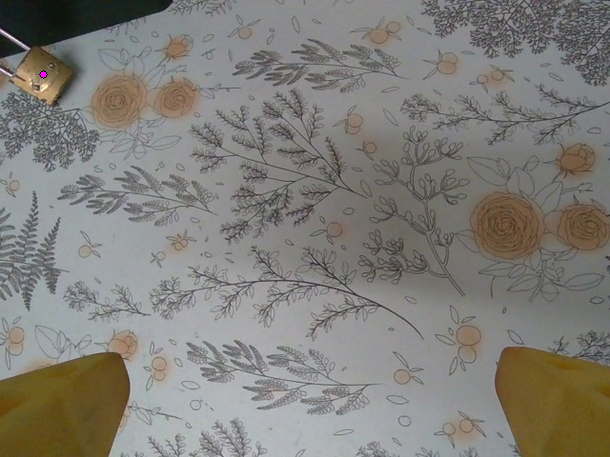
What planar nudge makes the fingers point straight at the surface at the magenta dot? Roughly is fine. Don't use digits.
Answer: Left by seventeen centimetres and up by six centimetres.
